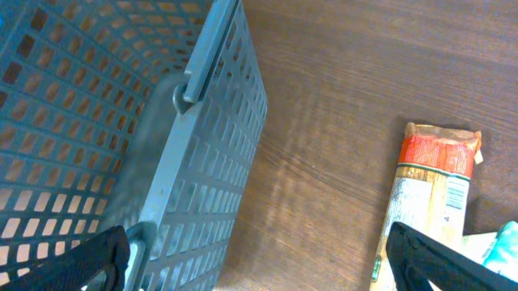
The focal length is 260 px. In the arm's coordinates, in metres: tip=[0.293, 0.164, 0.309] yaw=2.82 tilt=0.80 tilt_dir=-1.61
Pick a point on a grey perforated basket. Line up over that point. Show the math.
Grey perforated basket: pixel (133, 96)
Spot straight below the gripper: (318, 232)
Error right in the picture: about -0.287 m
Error up in the picture: about 0.216 m
Picture right, in the arm's axes = (cos(yaw), sin(yaw)) = (cos(2.82), sin(2.82)) = (-0.949, 0.316)
Picture up, in the arm's axes = (-sin(yaw), cos(yaw)) = (-0.316, -0.949)
Move = error right * picture right + error up * picture up = -0.287 * (-0.949, 0.316) + 0.216 * (-0.316, -0.949) = (0.204, -0.296) m
Goal = tip + move = (0.293, 0.164) + (0.204, -0.296) = (0.497, -0.132) m
Distance to move = sqrt(0.204^2 + (-0.296)^2) = 0.359 m
Already lined up (within 0.02 m)? 0.359 >= 0.02, so no
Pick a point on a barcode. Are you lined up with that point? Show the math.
Barcode: pixel (457, 186)
Spot straight below the gripper: (318, 232)
Error right in the picture: about 0.178 m
Error up in the picture: about 0.056 m
Picture right, in the arm's axes = (cos(yaw), sin(yaw)) = (cos(2.82), sin(2.82)) = (-0.949, 0.316)
Picture up, in the arm's axes = (-sin(yaw), cos(yaw)) = (-0.316, -0.949)
Move = error right * picture right + error up * picture up = 0.178 * (-0.949, 0.316) + 0.056 * (-0.316, -0.949) = (-0.187, 0.003) m
Goal = tip + move = (0.293, 0.164) + (-0.187, 0.003) = (0.106, 0.167) m
Distance to move = sqrt((-0.187)^2 + 0.003^2) = 0.187 m
Lined up (within 0.02 m)? 0.187 >= 0.02, so no
